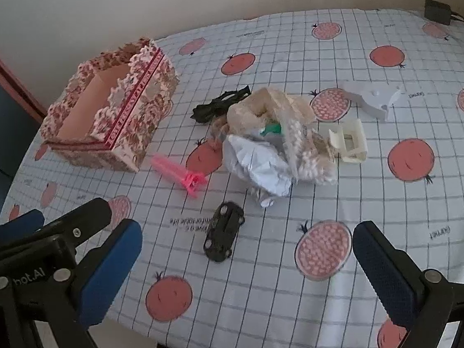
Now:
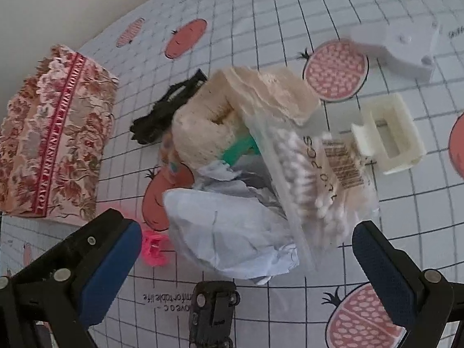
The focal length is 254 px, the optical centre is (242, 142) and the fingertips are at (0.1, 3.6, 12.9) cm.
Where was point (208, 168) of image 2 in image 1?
[250, 132]
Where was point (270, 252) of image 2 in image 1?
[276, 176]
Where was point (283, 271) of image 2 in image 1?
[279, 193]
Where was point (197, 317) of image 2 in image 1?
[217, 222]
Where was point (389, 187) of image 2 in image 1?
[345, 170]
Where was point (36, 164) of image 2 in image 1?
[116, 111]
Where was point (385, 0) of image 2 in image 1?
[375, 68]
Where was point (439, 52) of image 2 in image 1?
[398, 105]
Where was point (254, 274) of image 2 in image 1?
[265, 186]
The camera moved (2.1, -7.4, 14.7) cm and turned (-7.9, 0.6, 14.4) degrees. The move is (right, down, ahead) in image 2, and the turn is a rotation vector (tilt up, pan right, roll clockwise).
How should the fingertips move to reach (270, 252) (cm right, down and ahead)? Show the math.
In image 1: (276, 176)
Lens distortion: small
Without the rotation = (276, 176) rotated by (7.9, -0.6, -14.4) degrees = (276, 132)
Parallax in y = 132 - 252 = -120 px
Pixels from centre = 132 - 142 = -10 px
Depth = (focal length · move down - pixels from centre · move ahead) / parallax = (254 · (-7.4) - (-10) · 14.7) / (-120) = (-1879.6 - (-147)) / (-120) = -1732.6 / (-120) = 14.4 cm
Right of the camera ≈ 1.7 cm
Down from the camera ≈ 6.7 cm
Offset = (right, down, depth) - fingertips = (1.7, 6.7, 14.4) - (0.1, 3.6, 12.9) = (1.6, 3.1, 1.5) cm
Would closing now pinch that exact spot? no
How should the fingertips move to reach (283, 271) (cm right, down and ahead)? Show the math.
In image 1: (279, 193)
Lens distortion: too large to triangulate
Depth ≈ 14.9 cm
Right of the camera ≈ 2.7 cm
Down from the camera ≈ 8.4 cm
Offset = (right, down, depth) - fingertips = (2.7, 8.4, 14.9) - (0.1, 3.6, 12.9) = (2.6, 4.8, 2.0) cm
Would closing now pinch that exact spot? no
